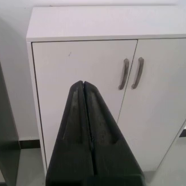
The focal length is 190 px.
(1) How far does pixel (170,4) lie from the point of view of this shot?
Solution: Approximately 27.6 inches.
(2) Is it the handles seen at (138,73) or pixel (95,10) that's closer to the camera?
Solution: The handles seen at (138,73).
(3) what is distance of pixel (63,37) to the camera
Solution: Approximately 15.6 inches.
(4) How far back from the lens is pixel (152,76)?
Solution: Approximately 20.3 inches.
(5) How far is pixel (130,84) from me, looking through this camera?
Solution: Approximately 20.4 inches.
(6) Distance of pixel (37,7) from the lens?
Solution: Approximately 23.4 inches.
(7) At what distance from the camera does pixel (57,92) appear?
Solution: Approximately 18.9 inches.
